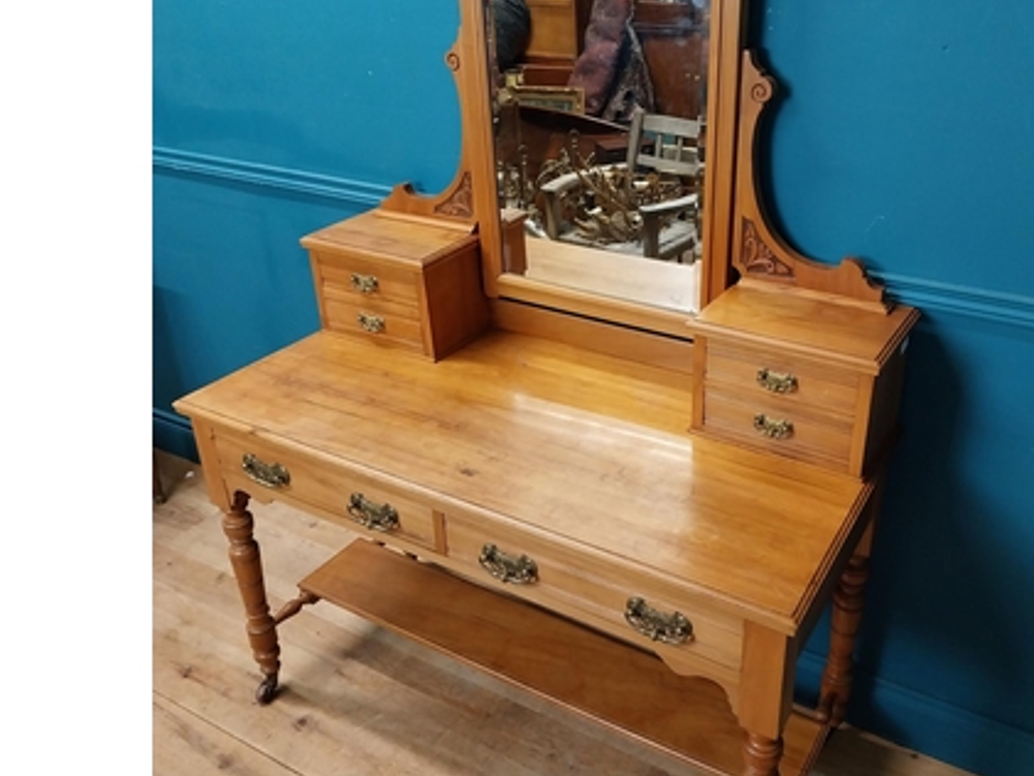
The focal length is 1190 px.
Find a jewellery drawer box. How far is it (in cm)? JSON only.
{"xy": [799, 376], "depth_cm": 173.9}
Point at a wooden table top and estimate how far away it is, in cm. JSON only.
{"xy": [556, 460], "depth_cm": 179.8}
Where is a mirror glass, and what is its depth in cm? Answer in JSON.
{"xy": [600, 104], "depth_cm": 190.7}
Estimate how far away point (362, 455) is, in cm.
182.1
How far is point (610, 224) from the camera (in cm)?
199.2
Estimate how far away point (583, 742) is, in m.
2.202
